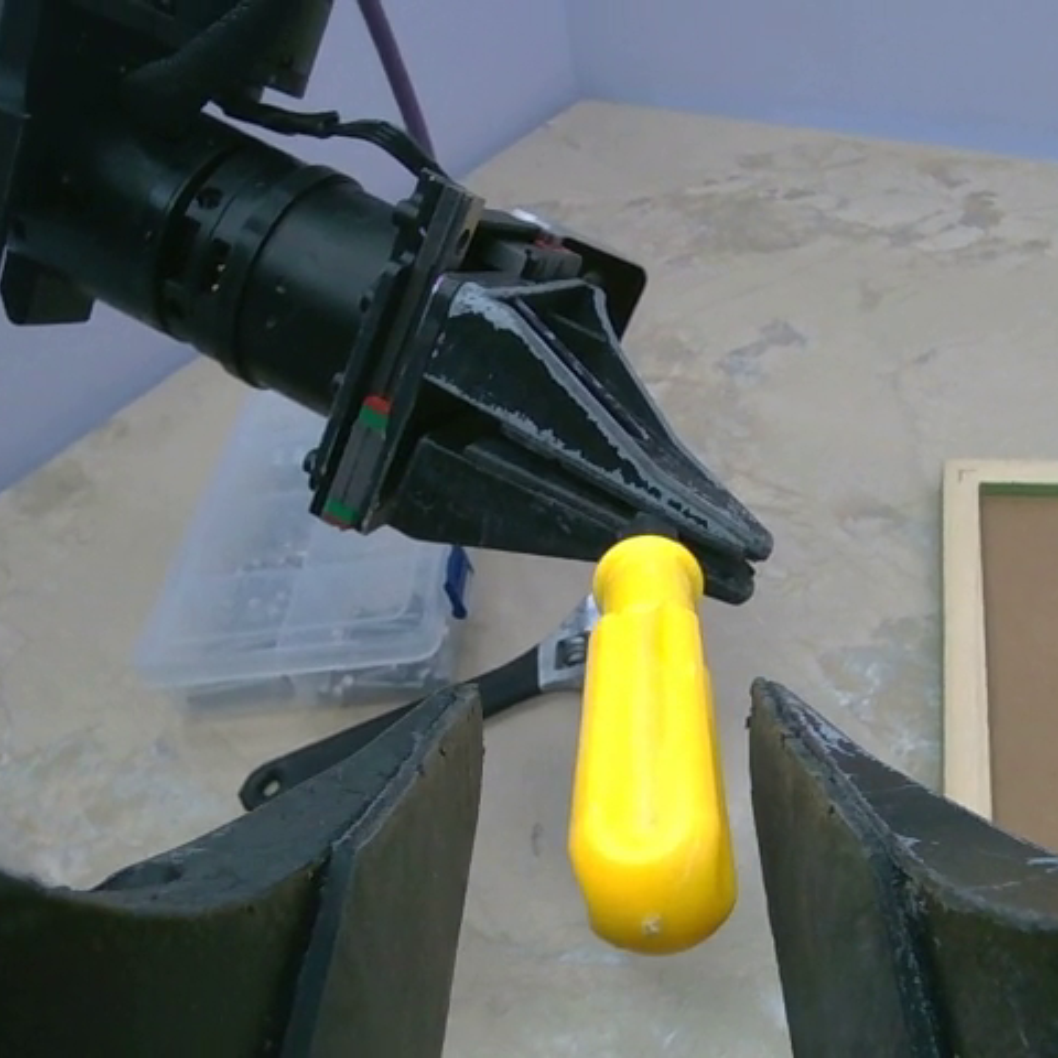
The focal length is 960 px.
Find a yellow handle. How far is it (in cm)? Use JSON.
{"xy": [646, 750], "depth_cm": 11.0}
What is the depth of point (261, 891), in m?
0.07
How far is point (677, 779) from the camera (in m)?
0.10
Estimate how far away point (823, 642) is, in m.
0.39
